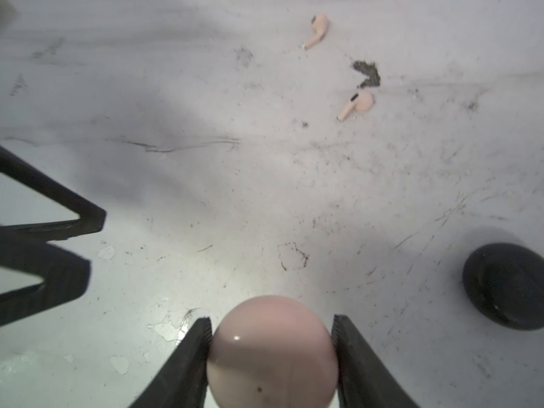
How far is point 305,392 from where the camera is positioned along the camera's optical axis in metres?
0.08

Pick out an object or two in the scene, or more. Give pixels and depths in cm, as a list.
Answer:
- glossy round pink case (272, 353): 7.6 cm

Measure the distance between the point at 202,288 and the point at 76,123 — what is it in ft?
0.71

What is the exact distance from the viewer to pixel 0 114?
258 millimetres

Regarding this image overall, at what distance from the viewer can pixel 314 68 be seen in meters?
0.22

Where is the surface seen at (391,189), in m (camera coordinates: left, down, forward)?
(-0.095, -0.011, 0.183)

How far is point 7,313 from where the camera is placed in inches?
3.29

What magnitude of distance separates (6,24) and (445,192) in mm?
547

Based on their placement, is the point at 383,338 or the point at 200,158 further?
the point at 200,158

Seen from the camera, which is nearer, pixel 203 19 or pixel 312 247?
pixel 312 247

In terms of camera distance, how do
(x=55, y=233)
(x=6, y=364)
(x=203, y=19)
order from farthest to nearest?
(x=203, y=19) > (x=6, y=364) > (x=55, y=233)

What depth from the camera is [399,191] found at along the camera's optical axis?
0.18 m

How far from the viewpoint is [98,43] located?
0.865ft

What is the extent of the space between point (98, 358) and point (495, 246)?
0.30m

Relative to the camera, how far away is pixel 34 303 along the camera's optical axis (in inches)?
3.46

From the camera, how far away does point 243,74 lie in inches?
8.90

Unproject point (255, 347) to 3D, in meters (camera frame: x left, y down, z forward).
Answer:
(0.006, 0.045, 0.077)

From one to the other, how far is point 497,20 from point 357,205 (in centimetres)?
20.5
